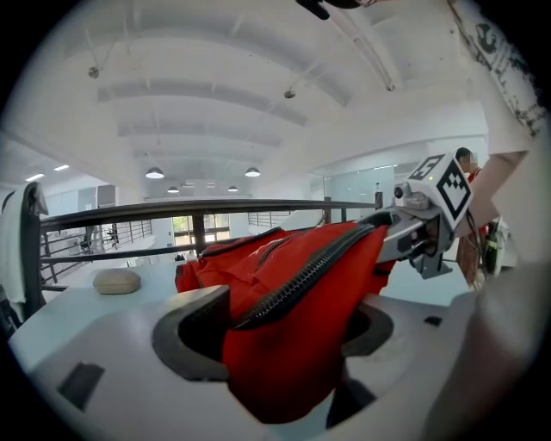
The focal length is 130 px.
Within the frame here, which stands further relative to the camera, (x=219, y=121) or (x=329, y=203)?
(x=219, y=121)

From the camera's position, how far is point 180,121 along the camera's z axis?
2.73 metres

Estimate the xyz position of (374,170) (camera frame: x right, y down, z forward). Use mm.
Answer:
(3527, -1775, 3913)

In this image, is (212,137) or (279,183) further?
(279,183)

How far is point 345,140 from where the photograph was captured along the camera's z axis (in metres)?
2.79

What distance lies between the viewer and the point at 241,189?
740.7cm

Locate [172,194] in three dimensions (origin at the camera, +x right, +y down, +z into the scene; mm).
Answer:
(-5490, -1327, 5608)

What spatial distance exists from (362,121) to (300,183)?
9.220ft

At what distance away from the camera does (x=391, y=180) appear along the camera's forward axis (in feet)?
11.53

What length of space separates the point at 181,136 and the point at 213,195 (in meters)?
3.58

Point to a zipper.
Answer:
(293,285)

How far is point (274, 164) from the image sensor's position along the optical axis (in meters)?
5.36

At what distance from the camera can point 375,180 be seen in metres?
3.96

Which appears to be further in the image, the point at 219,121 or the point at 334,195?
the point at 334,195

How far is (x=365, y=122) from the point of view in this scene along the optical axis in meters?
2.26

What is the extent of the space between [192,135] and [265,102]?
2.53m

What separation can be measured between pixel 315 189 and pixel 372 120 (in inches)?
151.63

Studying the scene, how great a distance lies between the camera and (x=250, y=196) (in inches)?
303.87
